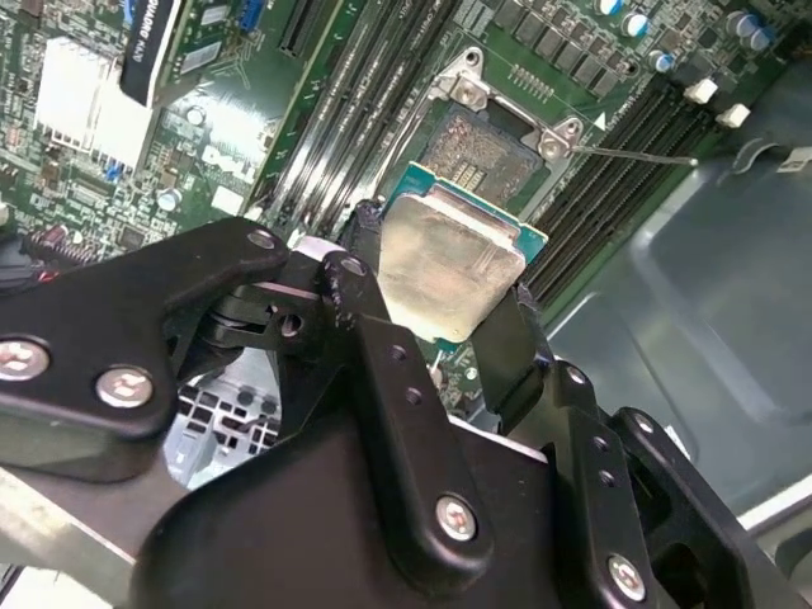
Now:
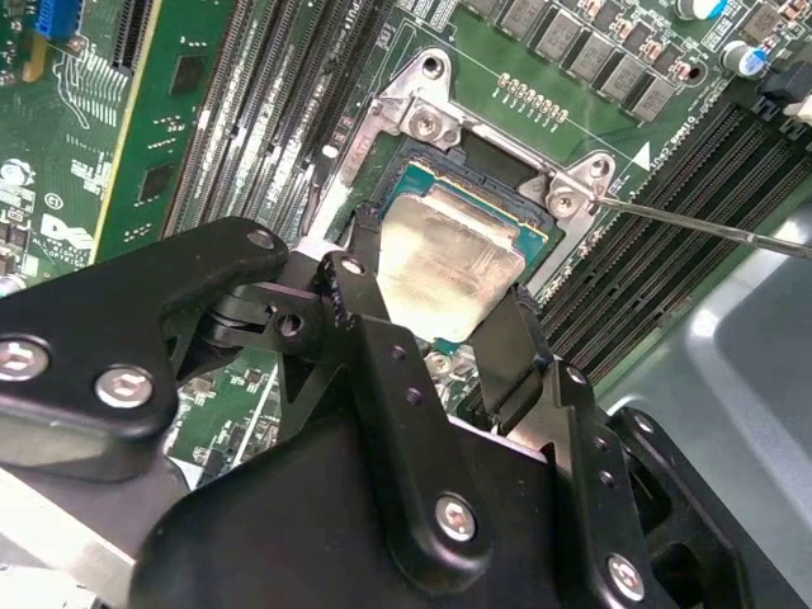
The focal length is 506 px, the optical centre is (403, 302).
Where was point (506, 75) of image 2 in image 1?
[517, 65]
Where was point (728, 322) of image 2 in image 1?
[659, 239]
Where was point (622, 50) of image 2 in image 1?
[587, 52]
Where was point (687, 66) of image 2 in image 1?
[627, 64]
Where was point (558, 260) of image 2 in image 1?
[546, 191]
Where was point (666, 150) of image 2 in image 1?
[615, 117]
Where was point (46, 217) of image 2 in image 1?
[207, 147]
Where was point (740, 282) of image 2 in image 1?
[665, 210]
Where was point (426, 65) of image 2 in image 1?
[468, 57]
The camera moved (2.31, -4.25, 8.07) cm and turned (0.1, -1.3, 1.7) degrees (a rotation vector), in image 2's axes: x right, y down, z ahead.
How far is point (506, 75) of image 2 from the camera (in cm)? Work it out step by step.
Match in image 1: (517, 65)
Lens distortion: small
Without the rotation = (517, 65) rotated by (-0.1, 1.3, -1.7) degrees = (522, 61)
Parallax in x = 522 - 506 = 16 px
Pixels from centre = 522 - 403 = 119 px
Depth = (focal length * move right - pixels from centre * move ahead) / parallax = (506 * 2.31 - 119 * 8.07) / 16 = (1168.86 - 960.33) / 16 = 208.53 / 16 = 13.0 cm
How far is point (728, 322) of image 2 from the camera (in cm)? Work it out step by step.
Match in image 1: (659, 239)
Lens distortion: small
Without the rotation = (659, 239) rotated by (-0.1, 1.3, -1.7) degrees = (672, 231)
Parallax in y = 231 - 322 = -91 px
Pixels from centre = 231 - 302 = -71 px
Depth = (focal length * move down - pixels from centre * move ahead) / parallax = (506 * (-4.25) - (-71) * 8.07) / (-91) = (-2150.5 - (-572.97)) / (-91) = -1577.53 / (-91) = 17.3 cm
